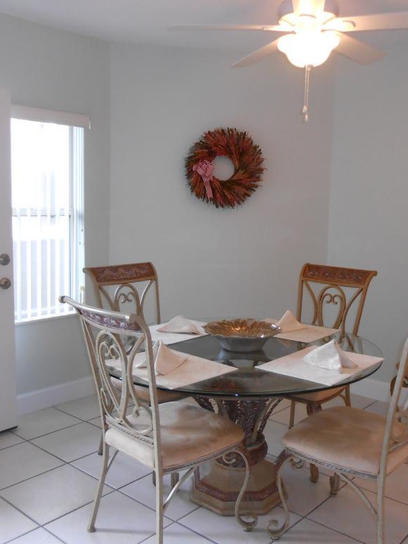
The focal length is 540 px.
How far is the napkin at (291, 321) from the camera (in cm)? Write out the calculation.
Edges: (286, 310), (302, 328)
Physical size ≈ 13.0 cm
Apparent size = √((302 - 286)² + (328 - 310)²) = 24 px
Distance = focal length × physical size / apparent size = 540 × 13.0 / 24 = 292.5 cm
